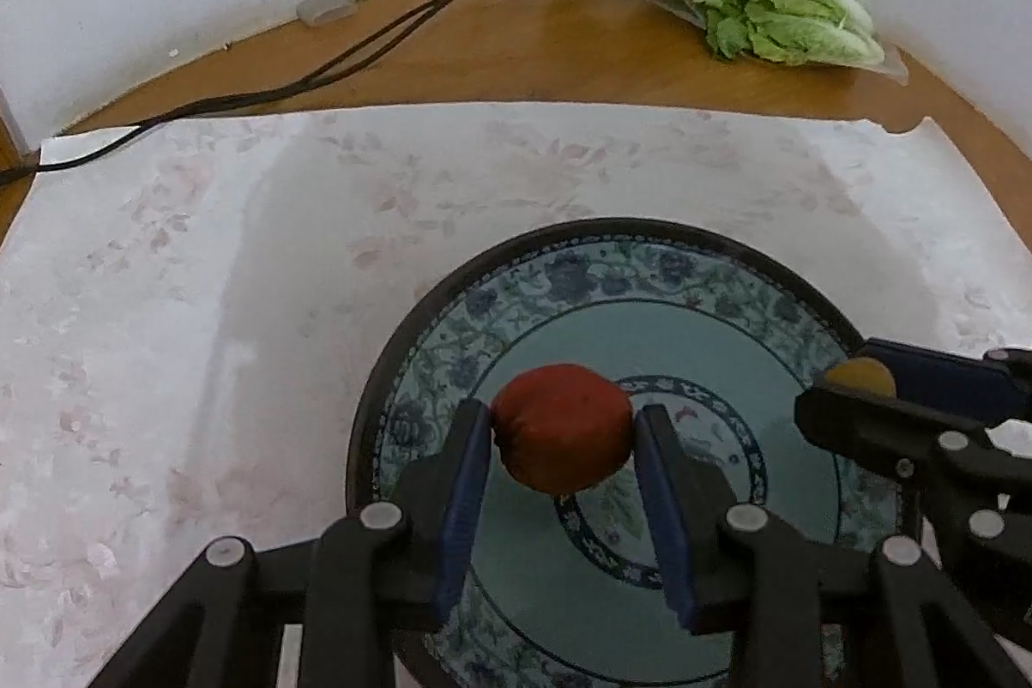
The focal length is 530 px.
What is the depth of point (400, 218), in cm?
19.9
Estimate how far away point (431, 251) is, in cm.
19.0
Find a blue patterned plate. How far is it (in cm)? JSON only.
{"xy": [562, 657], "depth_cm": 11.0}
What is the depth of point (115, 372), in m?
0.137
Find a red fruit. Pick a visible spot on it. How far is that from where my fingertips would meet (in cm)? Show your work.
Where the fingertips would meet: pixel (556, 418), depth: about 13.1 cm
Red fruit: pixel (562, 421), depth: about 11.2 cm
Ahead = object depth - fingertip depth = 11.2 - 13.1 = -1.9 cm
Right of the fingertips: about 0.1 cm
Down from the fingertips: about -0.4 cm
Distance = sqrt(ahead^2 + right^2 + down^2) = sqrt((-1.9)^2 + 0.1^2 + (-0.4)^2) = 1.9 cm
